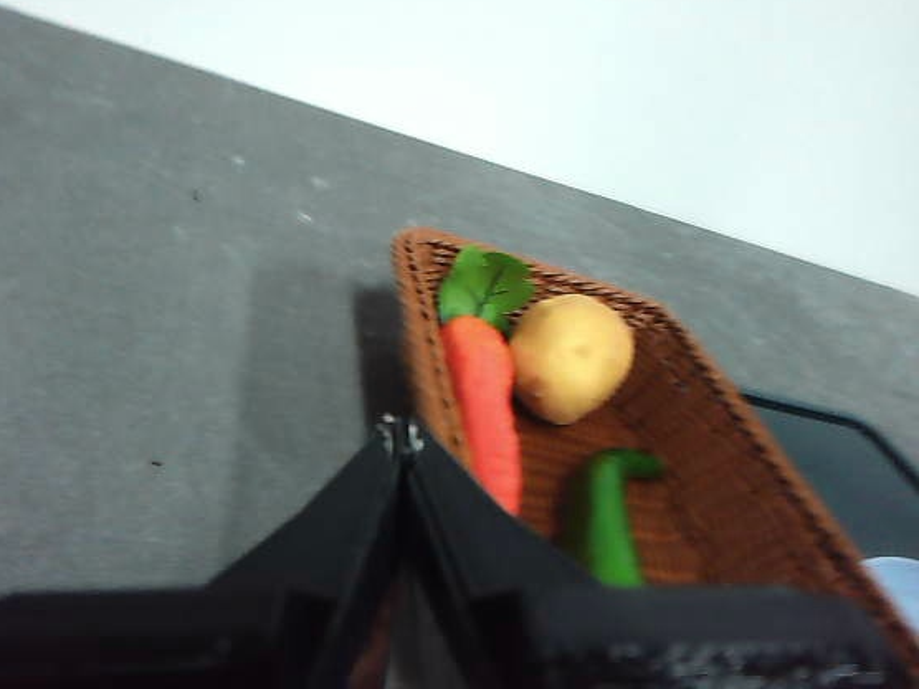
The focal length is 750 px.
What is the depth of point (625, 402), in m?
0.449
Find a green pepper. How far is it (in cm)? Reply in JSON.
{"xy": [605, 517], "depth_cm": 30.9}
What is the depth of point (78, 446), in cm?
28.8
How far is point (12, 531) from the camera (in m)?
0.249
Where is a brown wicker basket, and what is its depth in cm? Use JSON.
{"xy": [721, 456], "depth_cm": 38.2}
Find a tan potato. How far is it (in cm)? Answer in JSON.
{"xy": [571, 357], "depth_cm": 37.3}
